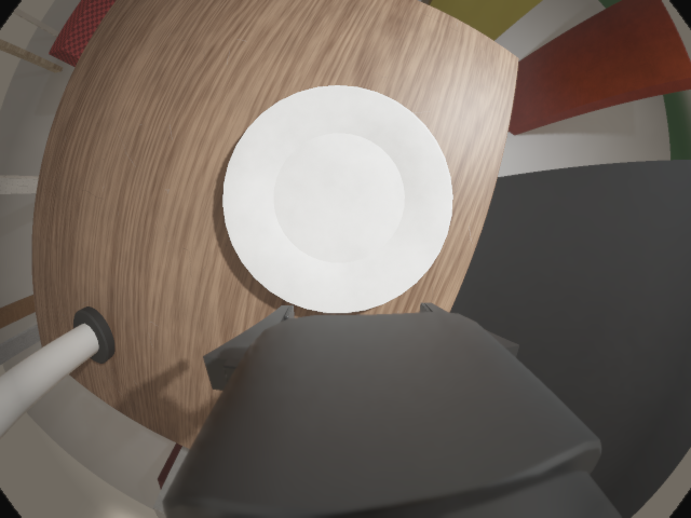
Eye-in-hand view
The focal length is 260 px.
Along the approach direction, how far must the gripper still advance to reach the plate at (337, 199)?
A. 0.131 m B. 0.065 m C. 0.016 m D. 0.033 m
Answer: A
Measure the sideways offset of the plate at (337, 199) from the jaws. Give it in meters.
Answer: 0.011 m to the left
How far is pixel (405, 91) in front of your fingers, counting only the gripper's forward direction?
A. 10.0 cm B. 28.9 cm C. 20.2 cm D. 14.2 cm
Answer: D
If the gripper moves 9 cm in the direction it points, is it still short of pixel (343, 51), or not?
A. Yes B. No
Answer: A
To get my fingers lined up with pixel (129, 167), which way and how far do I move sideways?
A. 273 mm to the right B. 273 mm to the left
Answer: B
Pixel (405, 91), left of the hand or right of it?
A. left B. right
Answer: B
